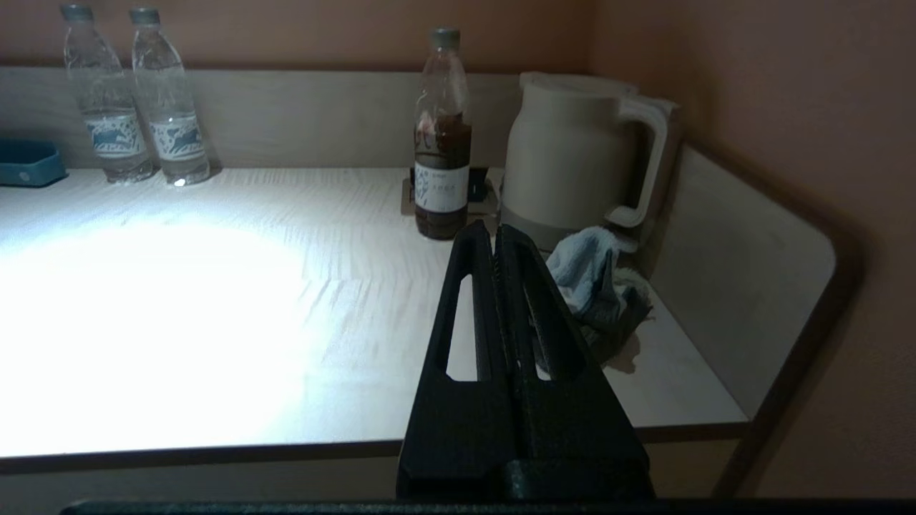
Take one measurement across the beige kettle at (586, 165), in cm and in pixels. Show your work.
True size ≈ 16.8 cm
Endpoints: (506, 155), (662, 175)
Size in pixels = sqrt((662 - 506)^2 + (175 - 155)^2) = 157 px
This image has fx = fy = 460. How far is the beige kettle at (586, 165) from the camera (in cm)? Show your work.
Depth = focal length * true size / size in pixels = 460 * 16.8 / 157 = 49.2 cm
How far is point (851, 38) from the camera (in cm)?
27.8
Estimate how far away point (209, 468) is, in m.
0.315
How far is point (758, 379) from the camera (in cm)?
33.7
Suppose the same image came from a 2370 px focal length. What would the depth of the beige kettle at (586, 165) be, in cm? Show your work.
Depth = focal length * true size / size in pixels = 2370 * 16.8 / 157 = 253.6 cm
